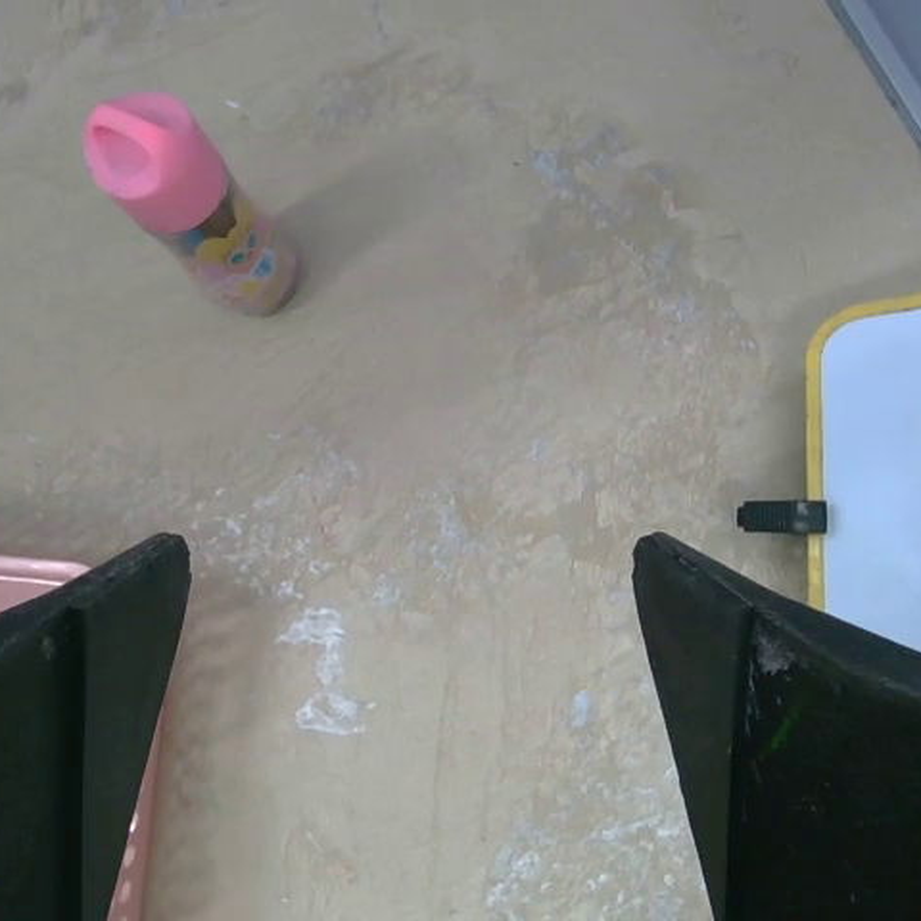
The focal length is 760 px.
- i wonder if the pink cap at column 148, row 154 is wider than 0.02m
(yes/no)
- yes
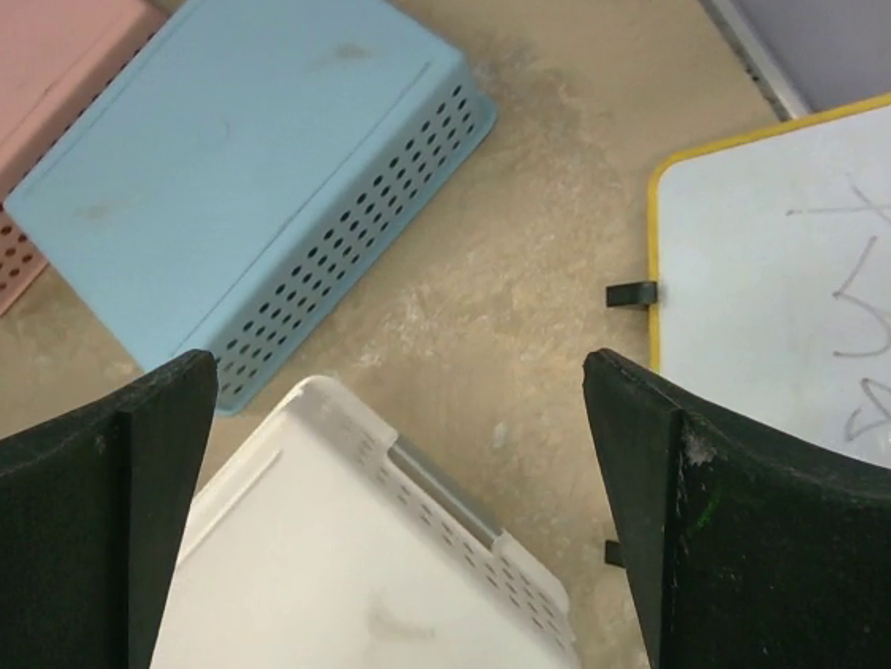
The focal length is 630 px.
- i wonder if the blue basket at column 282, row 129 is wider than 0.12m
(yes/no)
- yes
